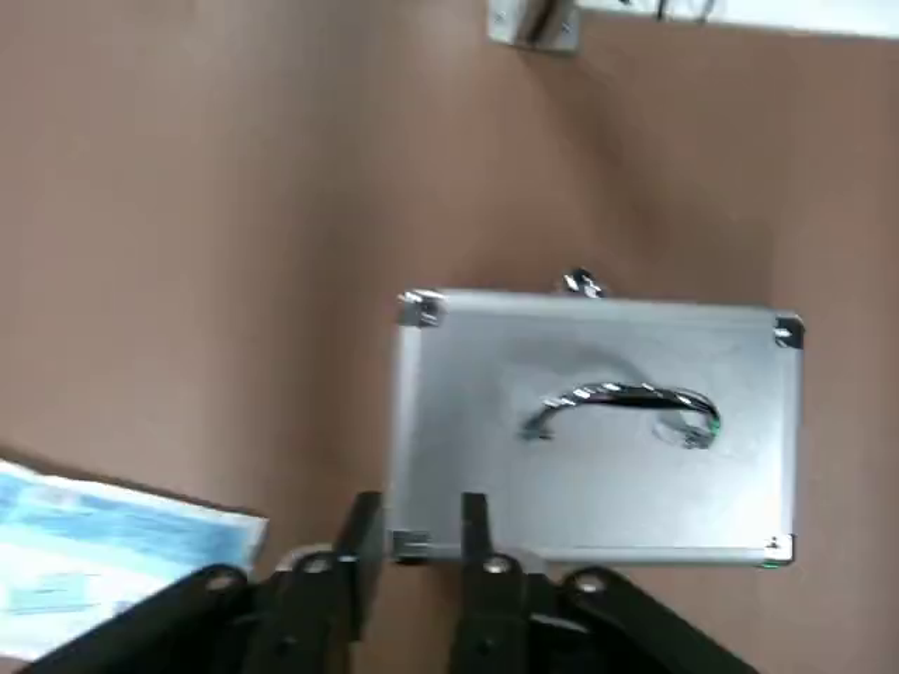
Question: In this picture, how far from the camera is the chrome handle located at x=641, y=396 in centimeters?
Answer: About 30.5 centimetres

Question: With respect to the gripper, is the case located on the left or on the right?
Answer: Right

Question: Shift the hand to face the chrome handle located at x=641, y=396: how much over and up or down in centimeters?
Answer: Right by 11.2 centimetres / up by 0.3 centimetres

